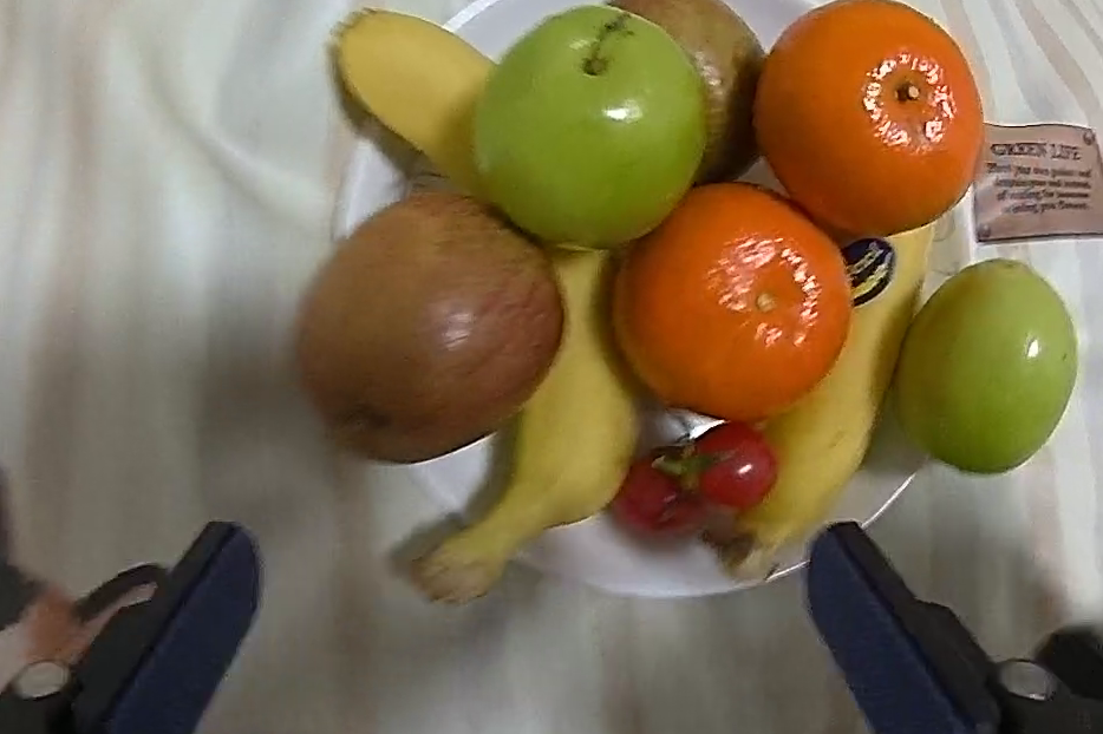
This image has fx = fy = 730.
Q: Horizontal position check: is the striped cloth at (53, 136) right or left of the brown-red apple at (431, 331) in the image?
A: left
Q: If the robot picked up the green apple at (591, 124), which horizontal direction would it need to carry it to reach the brown label?
A: right
Q: In screen terms, is the brown-red apple at (431, 331) up or down from the green apple at (591, 124)?
A: down
Q: Does the brown-red apple at (431, 331) come in narrower than 3.2 centimetres? Reply YES or NO.
A: NO
